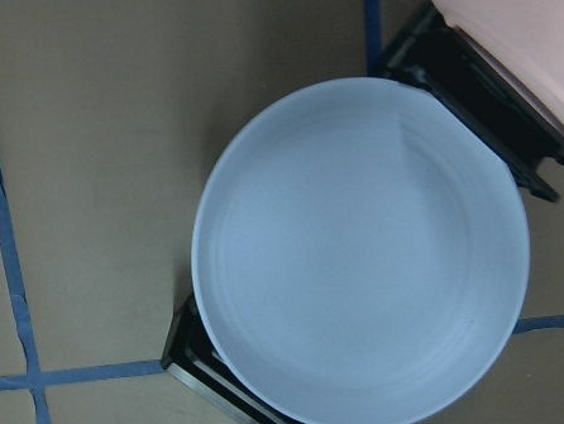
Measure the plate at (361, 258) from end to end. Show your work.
Actual size ≈ 19.3 cm
Opposite edges: (233, 141), (482, 374)
Size in the image = √((482 - 233)² + (374 - 141)²) = 341 px
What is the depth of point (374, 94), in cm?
32.4
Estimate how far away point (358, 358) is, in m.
0.371
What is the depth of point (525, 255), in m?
0.325
